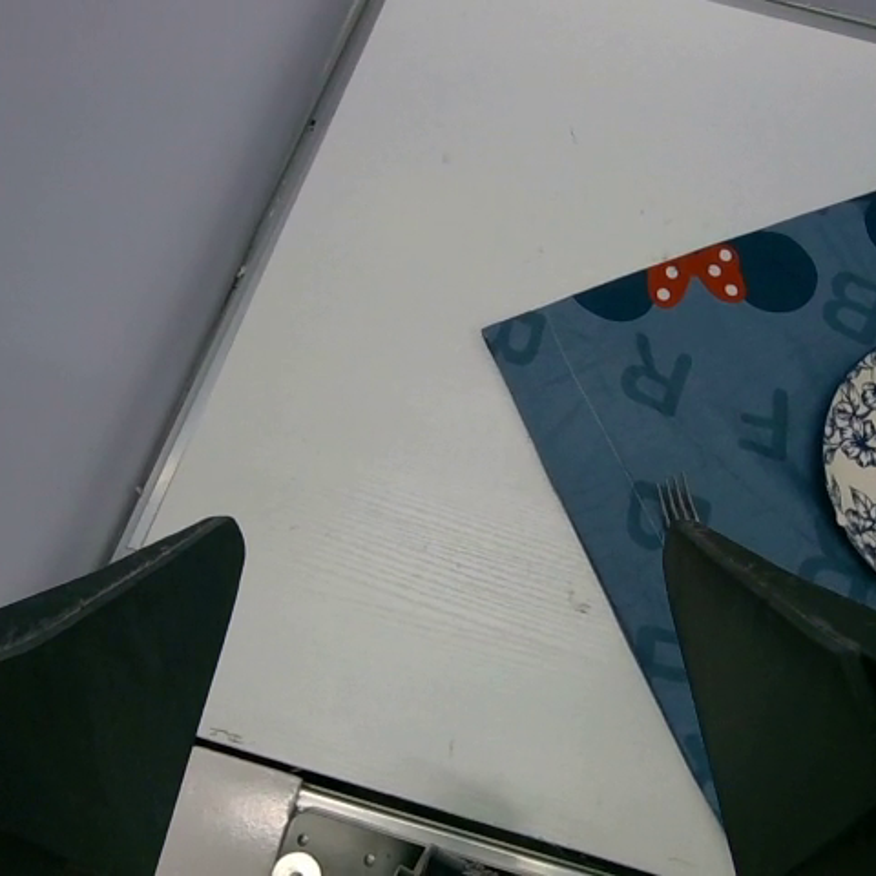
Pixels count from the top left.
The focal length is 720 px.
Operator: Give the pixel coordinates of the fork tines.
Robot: [677, 497]
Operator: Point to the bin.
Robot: I can't tell, because I don't see any bin.
